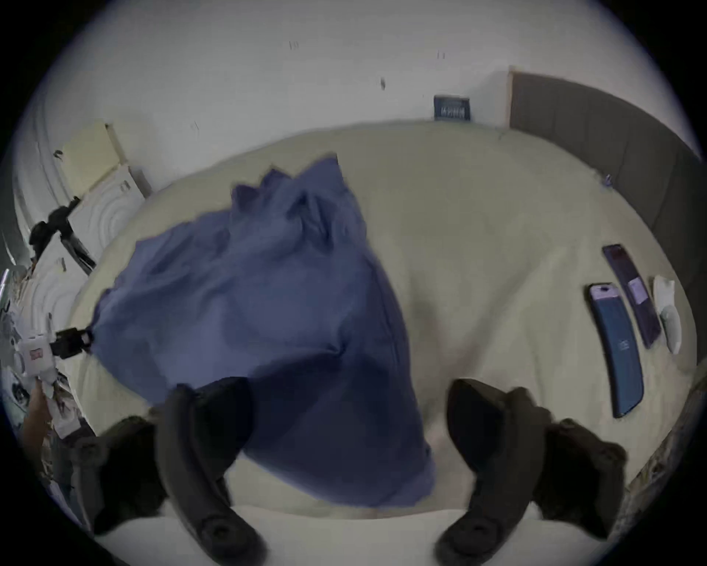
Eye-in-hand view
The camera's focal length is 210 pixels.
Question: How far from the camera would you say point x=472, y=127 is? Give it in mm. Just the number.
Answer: 509

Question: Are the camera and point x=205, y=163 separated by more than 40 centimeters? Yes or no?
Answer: Yes.

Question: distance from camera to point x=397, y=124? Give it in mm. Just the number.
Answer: 609

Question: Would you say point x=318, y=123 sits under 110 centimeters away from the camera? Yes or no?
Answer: Yes.

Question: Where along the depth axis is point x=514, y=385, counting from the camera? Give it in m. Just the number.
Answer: 0.103

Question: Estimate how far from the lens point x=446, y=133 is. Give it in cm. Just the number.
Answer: 45.7

